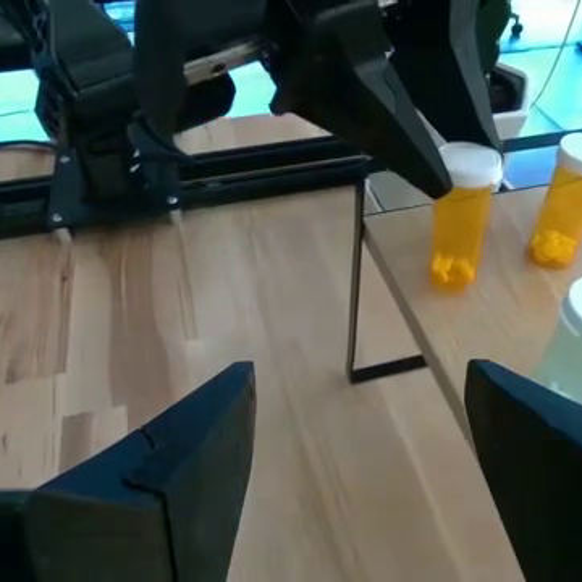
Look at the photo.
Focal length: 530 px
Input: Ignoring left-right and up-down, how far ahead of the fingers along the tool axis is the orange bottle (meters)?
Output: roughly 0.123 m
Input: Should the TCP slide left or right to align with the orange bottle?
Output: right
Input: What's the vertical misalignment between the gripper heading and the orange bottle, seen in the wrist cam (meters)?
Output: up by 0.003 m
